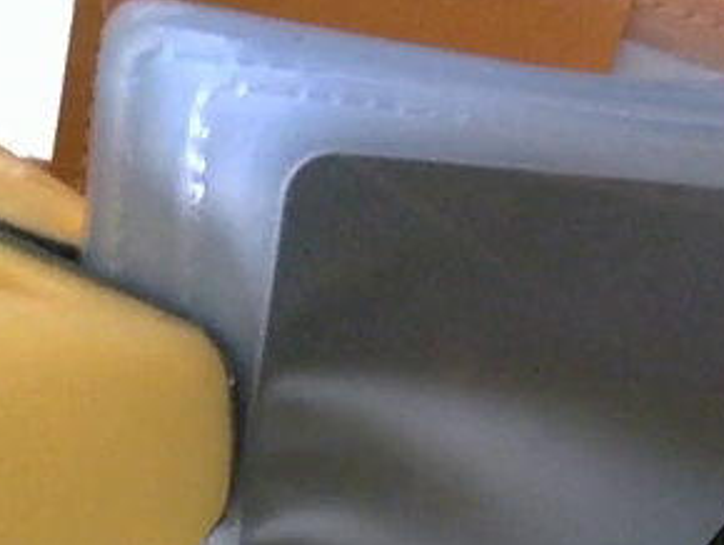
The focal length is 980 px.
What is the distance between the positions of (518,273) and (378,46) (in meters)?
0.02

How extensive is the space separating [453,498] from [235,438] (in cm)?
2.0

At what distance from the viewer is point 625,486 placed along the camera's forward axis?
3.38 inches

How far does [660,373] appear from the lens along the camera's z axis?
0.08 metres

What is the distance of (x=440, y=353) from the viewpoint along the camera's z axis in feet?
0.23

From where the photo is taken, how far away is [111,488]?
0.06 m

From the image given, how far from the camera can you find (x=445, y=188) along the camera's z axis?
6.5 centimetres

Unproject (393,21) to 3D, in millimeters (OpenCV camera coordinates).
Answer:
(3, -25, 99)

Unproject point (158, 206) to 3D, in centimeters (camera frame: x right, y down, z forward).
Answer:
(-1.3, -0.4, 6.4)

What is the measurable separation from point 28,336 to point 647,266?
46 millimetres

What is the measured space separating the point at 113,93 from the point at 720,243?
4.8 cm

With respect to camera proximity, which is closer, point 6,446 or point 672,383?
point 6,446

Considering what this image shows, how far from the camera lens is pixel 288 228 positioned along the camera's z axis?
62 millimetres

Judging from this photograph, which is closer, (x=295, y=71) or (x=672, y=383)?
(x=295, y=71)

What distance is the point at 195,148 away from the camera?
0.204ft

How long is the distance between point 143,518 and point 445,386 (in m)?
0.02

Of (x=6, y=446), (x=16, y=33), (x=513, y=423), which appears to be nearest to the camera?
(x=6, y=446)

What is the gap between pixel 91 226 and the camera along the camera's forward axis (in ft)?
0.22

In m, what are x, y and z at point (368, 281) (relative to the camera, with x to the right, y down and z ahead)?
(0.001, 0.001, 0.066)

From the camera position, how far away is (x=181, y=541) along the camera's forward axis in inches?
2.55

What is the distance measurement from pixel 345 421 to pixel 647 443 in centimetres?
3.1

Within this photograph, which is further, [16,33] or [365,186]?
[16,33]

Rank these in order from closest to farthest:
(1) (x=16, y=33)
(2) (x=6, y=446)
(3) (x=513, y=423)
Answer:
(2) (x=6, y=446)
(3) (x=513, y=423)
(1) (x=16, y=33)
